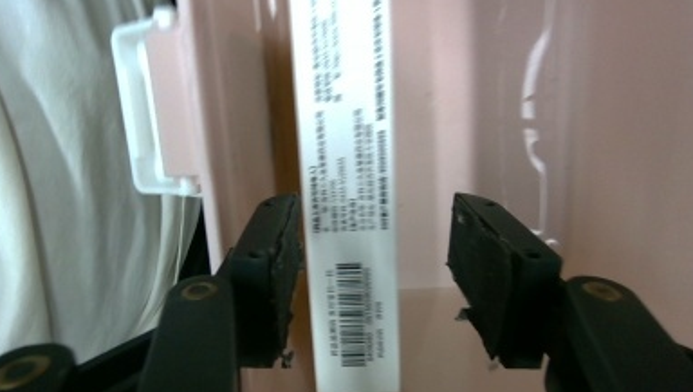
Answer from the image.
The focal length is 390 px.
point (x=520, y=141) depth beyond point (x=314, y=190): 91 mm
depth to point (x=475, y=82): 203 mm
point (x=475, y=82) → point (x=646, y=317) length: 163 mm
